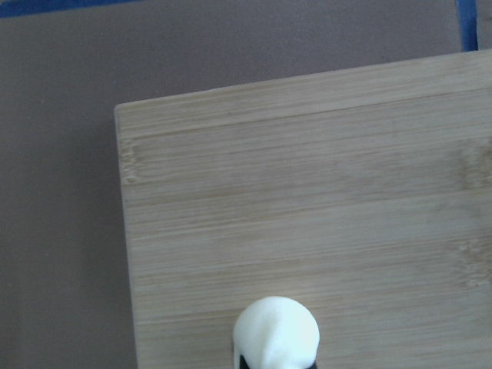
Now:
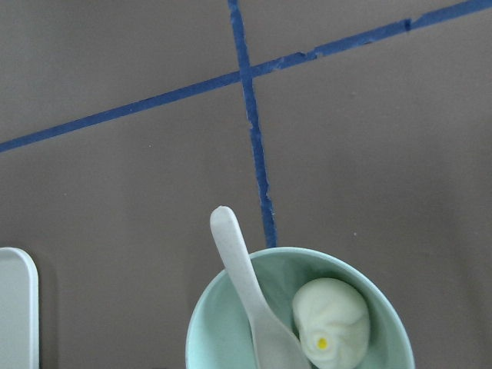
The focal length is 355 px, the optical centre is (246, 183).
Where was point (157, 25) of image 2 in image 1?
out of view
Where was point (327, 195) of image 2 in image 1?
out of view
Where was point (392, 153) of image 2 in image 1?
out of view
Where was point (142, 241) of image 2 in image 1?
out of view
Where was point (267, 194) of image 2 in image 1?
out of view
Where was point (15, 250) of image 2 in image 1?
out of view
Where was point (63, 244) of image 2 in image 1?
out of view
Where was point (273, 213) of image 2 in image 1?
out of view
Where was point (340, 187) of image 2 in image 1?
out of view
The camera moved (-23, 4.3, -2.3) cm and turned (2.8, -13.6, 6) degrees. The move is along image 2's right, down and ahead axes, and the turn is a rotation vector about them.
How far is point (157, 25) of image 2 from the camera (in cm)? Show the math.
Match in image 1: out of view, so can't triangulate
Depth ≈ 33.4 cm
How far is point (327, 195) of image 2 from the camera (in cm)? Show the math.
Match in image 1: out of view, so can't triangulate
Depth ≈ 27.1 cm
